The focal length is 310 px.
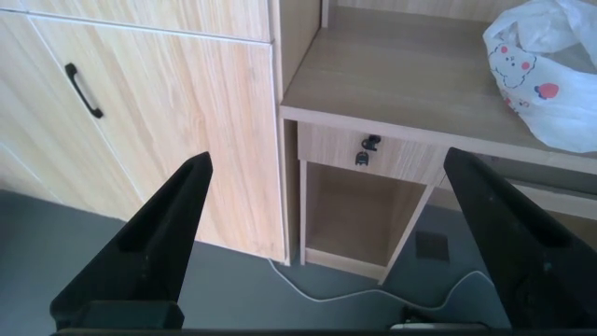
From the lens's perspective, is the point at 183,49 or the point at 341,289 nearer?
the point at 183,49

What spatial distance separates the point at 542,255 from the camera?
0.077 metres

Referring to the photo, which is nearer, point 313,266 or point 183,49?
point 183,49

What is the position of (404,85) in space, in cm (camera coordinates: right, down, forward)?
(20.8, -17.3, 58.5)

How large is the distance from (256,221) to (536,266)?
0.820 m

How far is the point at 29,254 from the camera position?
44.47 inches

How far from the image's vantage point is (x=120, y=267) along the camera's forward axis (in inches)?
3.01

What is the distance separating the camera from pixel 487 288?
1.016 metres

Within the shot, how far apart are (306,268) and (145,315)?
41.69 inches

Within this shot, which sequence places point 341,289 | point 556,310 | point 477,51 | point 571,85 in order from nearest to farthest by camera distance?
1. point 556,310
2. point 571,85
3. point 477,51
4. point 341,289

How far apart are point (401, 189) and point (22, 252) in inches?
54.56

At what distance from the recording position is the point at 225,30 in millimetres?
467

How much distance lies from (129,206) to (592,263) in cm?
116.7

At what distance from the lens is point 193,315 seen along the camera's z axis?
99.1 cm

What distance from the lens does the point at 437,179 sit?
595mm

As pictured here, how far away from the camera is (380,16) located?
2.533ft

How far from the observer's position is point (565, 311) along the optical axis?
70 millimetres

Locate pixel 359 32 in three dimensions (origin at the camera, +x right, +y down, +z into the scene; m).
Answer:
(0.149, -0.340, 0.721)

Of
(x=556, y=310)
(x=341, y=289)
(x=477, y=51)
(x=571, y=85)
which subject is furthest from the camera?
(x=341, y=289)

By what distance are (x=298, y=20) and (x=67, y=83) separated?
51.5 cm

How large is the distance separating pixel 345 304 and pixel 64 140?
97.3cm

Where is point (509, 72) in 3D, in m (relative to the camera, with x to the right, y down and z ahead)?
(0.348, -0.168, 0.492)

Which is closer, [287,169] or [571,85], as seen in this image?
[571,85]
